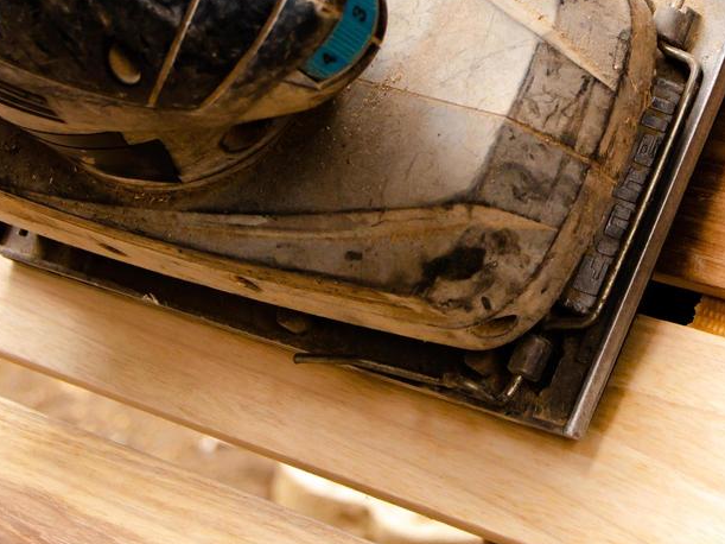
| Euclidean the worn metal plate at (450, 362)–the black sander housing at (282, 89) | 9 centimeters |
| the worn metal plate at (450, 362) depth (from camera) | 50 centimeters |
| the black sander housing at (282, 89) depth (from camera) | 44 centimeters |
